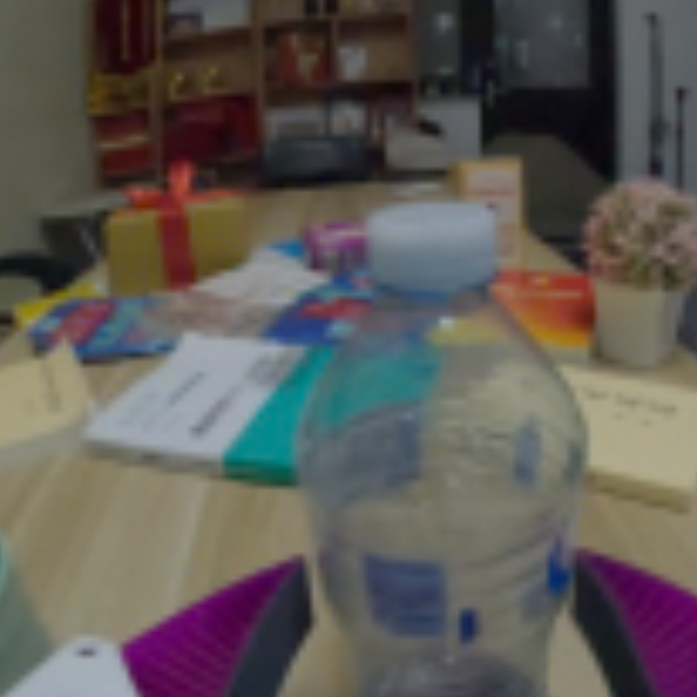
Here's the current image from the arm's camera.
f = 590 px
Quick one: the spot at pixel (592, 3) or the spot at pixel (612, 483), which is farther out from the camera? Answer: I'd go with the spot at pixel (592, 3).
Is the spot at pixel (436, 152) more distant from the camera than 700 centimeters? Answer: No.
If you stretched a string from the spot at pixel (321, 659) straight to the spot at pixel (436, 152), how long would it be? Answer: About 293 centimeters apart.
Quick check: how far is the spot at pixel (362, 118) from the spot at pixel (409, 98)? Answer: I'd say 28 centimeters.
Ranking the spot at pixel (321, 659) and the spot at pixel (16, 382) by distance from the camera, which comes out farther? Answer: It would be the spot at pixel (16, 382).
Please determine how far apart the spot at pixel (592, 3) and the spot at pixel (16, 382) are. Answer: Around 362 centimeters.
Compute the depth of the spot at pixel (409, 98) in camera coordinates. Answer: That's 303 centimeters.
